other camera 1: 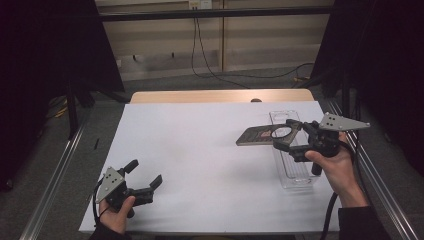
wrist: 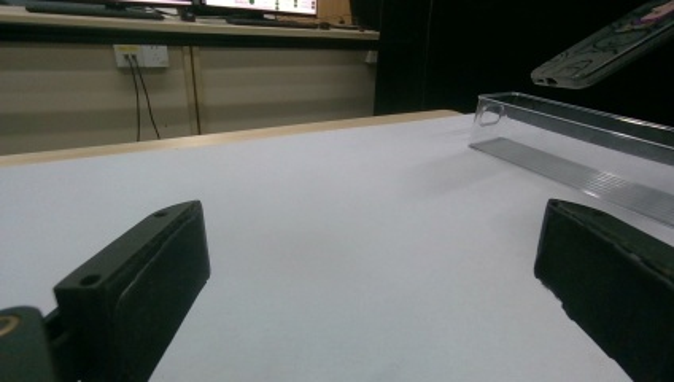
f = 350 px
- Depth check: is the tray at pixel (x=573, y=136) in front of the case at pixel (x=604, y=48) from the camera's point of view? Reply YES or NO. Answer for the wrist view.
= NO
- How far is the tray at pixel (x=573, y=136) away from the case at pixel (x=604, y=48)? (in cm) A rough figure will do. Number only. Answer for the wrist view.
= 13
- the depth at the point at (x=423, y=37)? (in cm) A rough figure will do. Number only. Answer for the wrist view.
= 149
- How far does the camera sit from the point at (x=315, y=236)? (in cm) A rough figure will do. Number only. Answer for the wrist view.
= 28
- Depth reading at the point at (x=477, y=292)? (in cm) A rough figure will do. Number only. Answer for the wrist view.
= 24
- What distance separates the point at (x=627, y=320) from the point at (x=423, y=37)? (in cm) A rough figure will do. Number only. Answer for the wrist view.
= 162
